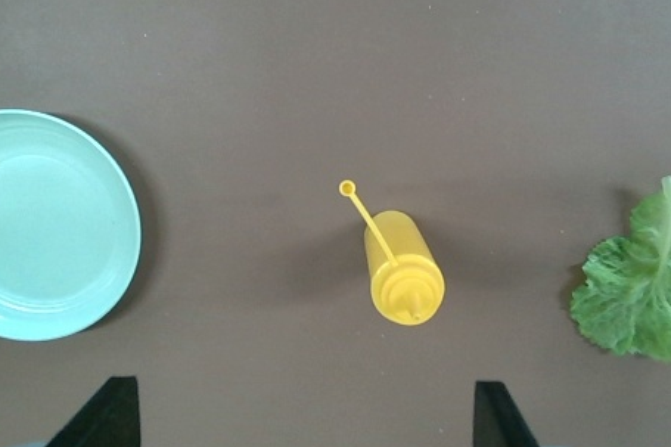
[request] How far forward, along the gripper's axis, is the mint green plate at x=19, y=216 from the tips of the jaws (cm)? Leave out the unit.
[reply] 33.4
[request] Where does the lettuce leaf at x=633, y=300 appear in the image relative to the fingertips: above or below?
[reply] Above
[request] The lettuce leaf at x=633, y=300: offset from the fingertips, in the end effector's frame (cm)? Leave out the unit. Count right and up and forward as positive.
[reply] (26.2, -7.9, 32.4)
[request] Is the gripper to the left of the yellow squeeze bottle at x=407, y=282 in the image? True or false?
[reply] True
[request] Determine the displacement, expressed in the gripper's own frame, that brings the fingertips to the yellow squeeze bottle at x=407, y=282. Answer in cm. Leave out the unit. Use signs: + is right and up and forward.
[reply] (4.8, -2.3, 18.9)
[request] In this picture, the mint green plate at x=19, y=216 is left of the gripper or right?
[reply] left
